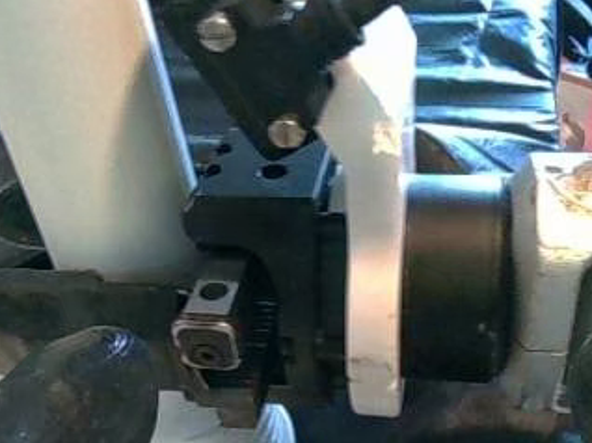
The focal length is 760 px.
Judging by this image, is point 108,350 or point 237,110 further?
point 237,110

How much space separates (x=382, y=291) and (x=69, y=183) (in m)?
0.07

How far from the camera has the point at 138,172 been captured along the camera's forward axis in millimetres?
165

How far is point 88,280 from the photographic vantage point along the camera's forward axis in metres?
0.17

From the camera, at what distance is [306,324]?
168 mm

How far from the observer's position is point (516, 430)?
9.77 inches

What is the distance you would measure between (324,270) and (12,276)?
0.245 feet

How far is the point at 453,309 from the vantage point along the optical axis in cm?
15.9

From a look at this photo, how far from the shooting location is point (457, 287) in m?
0.16

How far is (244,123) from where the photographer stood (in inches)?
5.87

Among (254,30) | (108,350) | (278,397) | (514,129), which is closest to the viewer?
(108,350)

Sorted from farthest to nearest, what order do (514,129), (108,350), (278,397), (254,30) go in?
1. (514,129)
2. (278,397)
3. (254,30)
4. (108,350)

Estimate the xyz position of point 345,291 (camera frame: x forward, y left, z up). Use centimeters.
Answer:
(16.4, -1.1, -1.5)

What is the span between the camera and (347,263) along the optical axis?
162 millimetres

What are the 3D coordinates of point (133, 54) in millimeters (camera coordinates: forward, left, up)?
(158, 33, 34)

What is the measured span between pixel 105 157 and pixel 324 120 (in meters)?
0.05

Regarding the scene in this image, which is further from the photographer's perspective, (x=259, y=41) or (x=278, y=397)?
(x=278, y=397)

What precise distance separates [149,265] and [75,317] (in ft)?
0.07

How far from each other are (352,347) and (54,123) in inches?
3.05

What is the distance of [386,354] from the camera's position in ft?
0.53

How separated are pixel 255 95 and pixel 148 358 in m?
0.06

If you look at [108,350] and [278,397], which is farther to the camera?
[278,397]

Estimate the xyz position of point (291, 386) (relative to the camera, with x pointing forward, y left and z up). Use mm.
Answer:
(179, 1, -39)
